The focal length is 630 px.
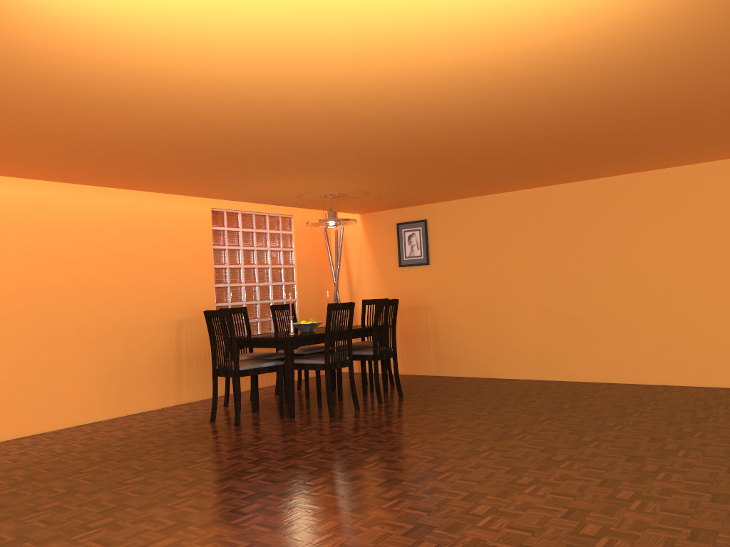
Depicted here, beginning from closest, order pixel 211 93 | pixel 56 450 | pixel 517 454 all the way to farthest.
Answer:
pixel 211 93
pixel 517 454
pixel 56 450

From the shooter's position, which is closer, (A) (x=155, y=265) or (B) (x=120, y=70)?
(B) (x=120, y=70)

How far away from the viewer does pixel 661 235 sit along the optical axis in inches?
198

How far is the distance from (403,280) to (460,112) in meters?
3.55

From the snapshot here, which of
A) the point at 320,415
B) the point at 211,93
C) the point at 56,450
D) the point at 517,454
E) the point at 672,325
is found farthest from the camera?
the point at 672,325

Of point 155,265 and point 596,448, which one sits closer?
point 596,448

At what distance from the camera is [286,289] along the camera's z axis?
6510mm

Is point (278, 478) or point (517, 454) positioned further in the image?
point (517, 454)

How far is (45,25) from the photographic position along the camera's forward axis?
190cm

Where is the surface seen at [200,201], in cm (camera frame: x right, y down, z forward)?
(-148, -64, 568)

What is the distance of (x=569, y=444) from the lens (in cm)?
336

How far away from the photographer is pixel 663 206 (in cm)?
501

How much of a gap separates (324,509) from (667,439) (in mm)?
1932

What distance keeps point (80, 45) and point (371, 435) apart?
264 cm

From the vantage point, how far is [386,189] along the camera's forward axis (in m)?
5.25

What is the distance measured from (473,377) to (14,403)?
383 cm

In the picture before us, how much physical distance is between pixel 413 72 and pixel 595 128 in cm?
155

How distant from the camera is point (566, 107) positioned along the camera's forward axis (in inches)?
122

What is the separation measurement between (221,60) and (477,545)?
1890 millimetres

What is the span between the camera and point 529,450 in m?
3.27

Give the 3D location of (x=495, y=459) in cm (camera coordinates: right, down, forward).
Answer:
(65, 92, 313)

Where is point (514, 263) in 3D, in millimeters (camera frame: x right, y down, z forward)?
(1364, -88, 5774)

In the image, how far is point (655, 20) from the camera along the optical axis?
6.90ft
